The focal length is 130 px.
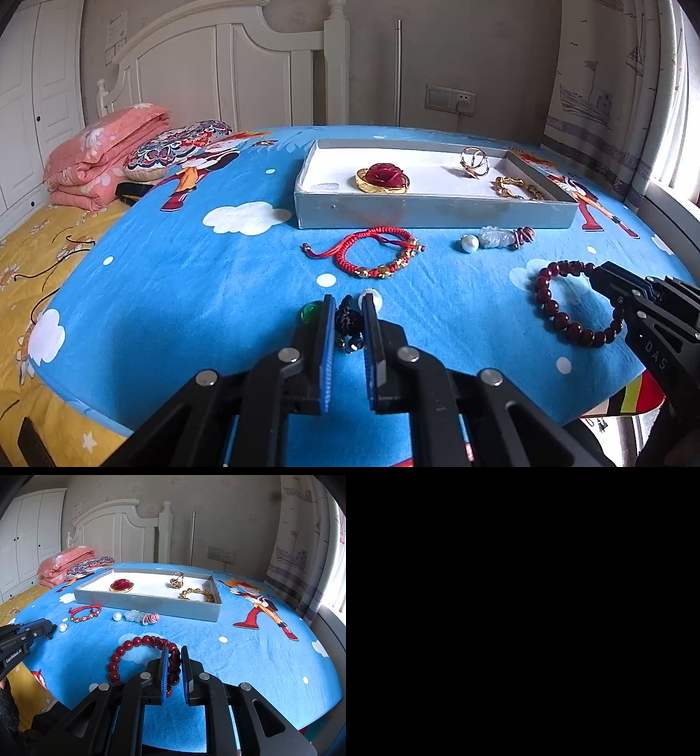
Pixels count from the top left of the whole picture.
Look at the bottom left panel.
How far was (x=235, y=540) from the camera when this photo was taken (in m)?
0.671

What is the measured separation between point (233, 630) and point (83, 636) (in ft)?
0.741

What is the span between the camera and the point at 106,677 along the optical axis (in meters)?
0.114

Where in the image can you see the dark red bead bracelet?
(129, 646)

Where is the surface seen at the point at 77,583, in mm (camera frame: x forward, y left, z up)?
(355, 330, 118)

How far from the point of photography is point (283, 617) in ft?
0.795

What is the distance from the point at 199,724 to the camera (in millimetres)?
82

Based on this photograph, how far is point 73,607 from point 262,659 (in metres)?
0.344

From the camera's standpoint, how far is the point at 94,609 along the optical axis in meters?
0.219

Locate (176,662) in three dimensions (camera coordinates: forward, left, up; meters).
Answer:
(0.108, -0.002, -0.037)

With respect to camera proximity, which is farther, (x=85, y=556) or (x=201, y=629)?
(x=85, y=556)

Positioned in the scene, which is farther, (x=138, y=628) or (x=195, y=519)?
(x=195, y=519)

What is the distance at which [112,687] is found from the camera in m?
0.063

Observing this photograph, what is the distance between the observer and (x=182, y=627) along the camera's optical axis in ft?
0.632

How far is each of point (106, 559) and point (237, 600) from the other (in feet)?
2.825

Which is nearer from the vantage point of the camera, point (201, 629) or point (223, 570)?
point (201, 629)

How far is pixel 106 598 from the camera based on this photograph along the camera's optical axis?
215 mm

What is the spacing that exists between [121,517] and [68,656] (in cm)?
114.1
